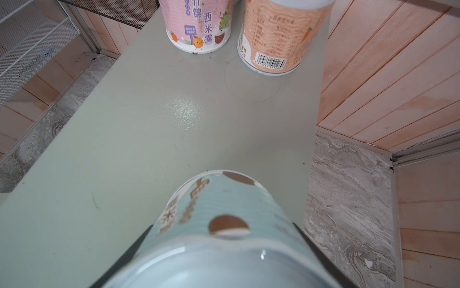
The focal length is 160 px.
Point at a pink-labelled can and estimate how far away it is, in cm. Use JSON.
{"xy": [197, 20], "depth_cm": 14.6}
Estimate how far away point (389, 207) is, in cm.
47.2
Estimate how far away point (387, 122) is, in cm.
47.7
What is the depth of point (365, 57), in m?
0.368
